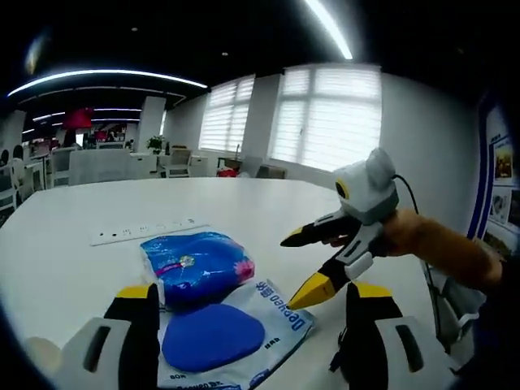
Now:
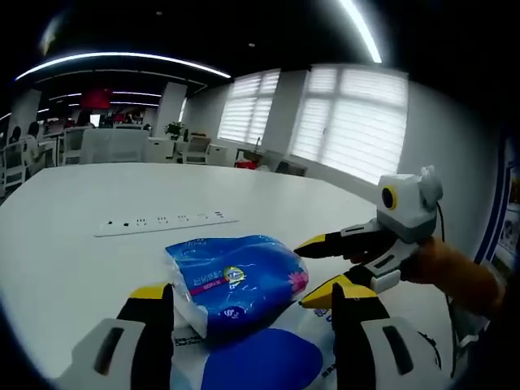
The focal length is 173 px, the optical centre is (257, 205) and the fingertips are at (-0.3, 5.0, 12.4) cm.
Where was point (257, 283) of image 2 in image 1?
[206, 268]
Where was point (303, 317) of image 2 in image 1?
[250, 298]
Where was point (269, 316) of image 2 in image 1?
[214, 292]
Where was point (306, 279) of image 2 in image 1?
[252, 266]
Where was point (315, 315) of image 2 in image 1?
[261, 296]
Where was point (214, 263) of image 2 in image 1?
[173, 253]
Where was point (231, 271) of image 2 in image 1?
[185, 258]
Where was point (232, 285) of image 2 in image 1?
[185, 268]
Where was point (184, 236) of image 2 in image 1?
[154, 237]
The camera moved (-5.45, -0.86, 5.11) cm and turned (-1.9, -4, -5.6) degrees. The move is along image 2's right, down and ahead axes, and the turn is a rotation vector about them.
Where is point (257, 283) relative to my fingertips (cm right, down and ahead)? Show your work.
Same point in image 1: (206, 268)
Lens distortion: too large to triangulate
Estimated depth ~ 14.4 cm
Right of the camera ~ 0.1 cm
Down from the camera ~ 7.0 cm
From the fingertips = (right, down, depth) - fingertips = (0.1, 7.0, 14.4) - (-0.3, 5.0, 12.4) = (0.4, 2.0, 2.0) cm
Between the fingers? no
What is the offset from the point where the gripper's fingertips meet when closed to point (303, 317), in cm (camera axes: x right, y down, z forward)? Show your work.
Same point in image 1: (250, 298)
Lens distortion: too large to triangulate
Estimated depth ~ 15.1 cm
Right of the camera ~ 4.9 cm
Down from the camera ~ 11.9 cm
From the fingertips = (right, down, depth) - fingertips = (4.9, 11.9, 15.1) - (-0.3, 5.0, 12.4) = (5.2, 6.9, 2.7) cm
Between the fingers? no
